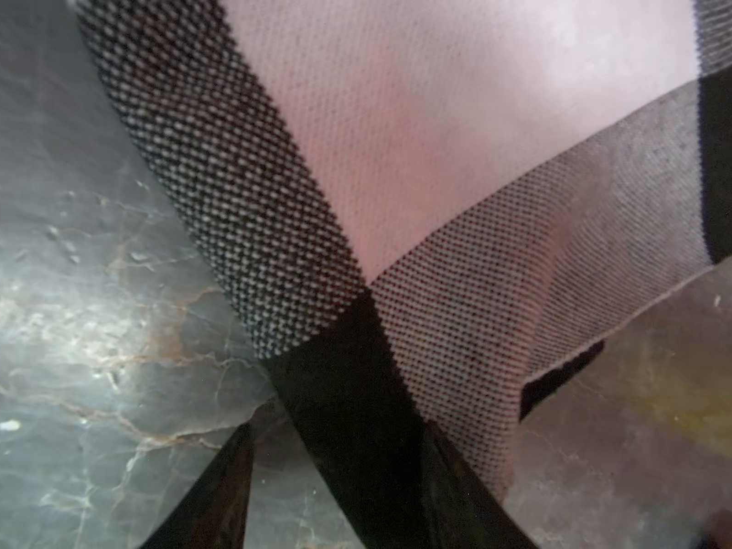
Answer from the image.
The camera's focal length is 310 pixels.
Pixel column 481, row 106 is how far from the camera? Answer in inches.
3.8 in
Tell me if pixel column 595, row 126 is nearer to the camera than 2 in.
No
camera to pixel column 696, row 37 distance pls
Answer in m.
0.126 m
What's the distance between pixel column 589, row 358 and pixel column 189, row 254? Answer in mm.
174 mm
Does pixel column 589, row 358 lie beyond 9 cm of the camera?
Yes
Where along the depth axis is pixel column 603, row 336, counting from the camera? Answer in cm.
14.4 cm
